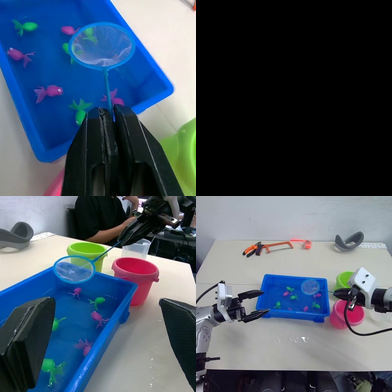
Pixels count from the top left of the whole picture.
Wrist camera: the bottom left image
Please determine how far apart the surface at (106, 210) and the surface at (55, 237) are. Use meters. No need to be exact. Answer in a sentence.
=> That's roughly 0.41 metres.
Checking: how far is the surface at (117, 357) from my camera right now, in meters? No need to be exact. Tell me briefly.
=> 0.27 metres from the camera.
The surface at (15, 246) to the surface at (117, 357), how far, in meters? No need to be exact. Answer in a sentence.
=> I get 0.62 metres.
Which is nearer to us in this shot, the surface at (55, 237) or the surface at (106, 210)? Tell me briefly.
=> Closer: the surface at (55, 237)
